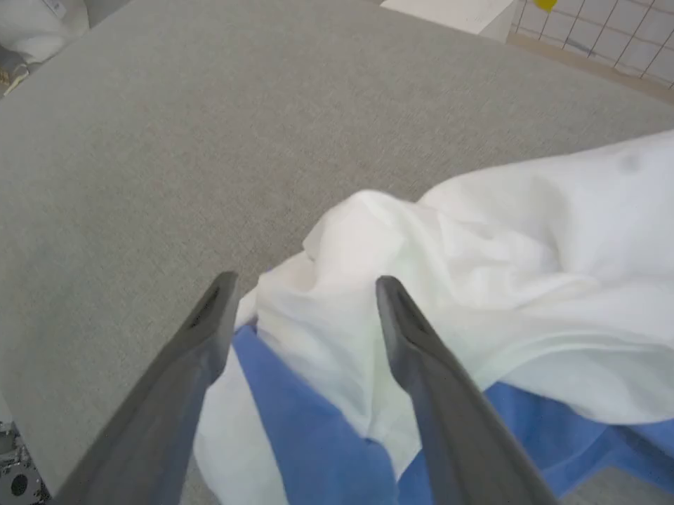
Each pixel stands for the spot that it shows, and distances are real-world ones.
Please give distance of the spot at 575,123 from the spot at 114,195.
13 inches.
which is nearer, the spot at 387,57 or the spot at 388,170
The spot at 388,170.
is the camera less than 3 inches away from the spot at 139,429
Yes.
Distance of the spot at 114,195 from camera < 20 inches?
Yes.
